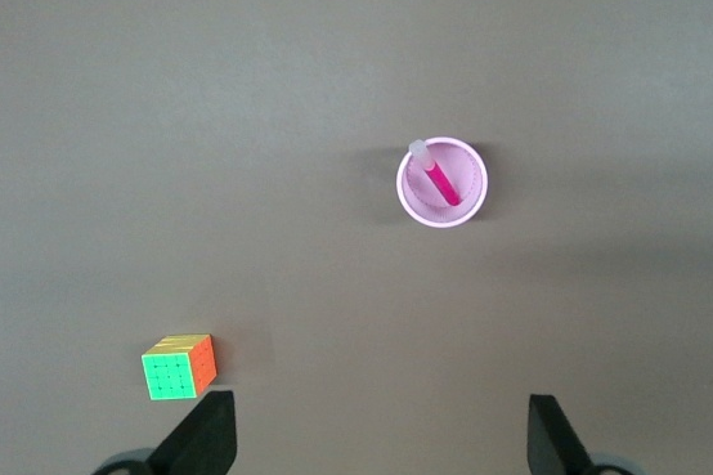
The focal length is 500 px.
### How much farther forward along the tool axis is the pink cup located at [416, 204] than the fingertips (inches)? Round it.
About 16 in.

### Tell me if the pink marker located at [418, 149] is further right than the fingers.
Yes.

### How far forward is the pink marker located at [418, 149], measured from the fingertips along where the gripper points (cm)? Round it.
About 32 cm.

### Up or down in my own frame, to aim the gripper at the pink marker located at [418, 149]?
Up.

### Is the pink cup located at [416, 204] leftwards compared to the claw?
No.

